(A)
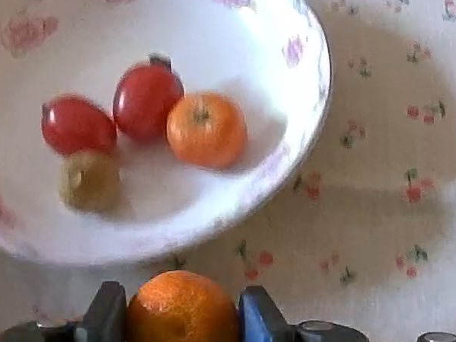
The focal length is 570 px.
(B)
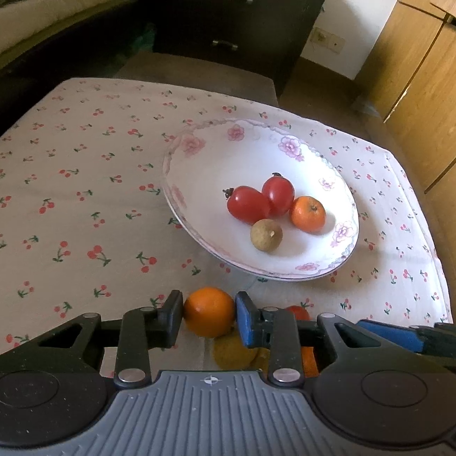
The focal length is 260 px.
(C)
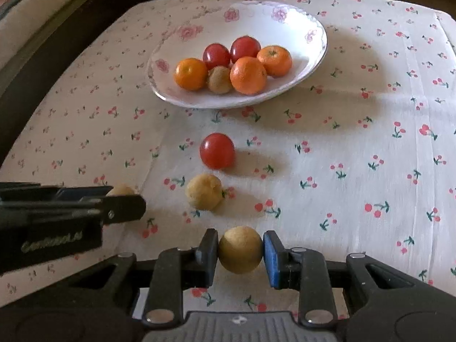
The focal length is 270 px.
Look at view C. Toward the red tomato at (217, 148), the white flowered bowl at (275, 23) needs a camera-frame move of 6.0 centimetres to the left, 15.8 centimetres down and 8.0 centimetres back.
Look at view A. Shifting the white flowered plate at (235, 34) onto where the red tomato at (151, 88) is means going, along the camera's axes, 4.2 centimetres to the left, 3.4 centimetres down and 3.6 centimetres back.
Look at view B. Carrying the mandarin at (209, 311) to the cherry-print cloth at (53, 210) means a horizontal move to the left in the frame.
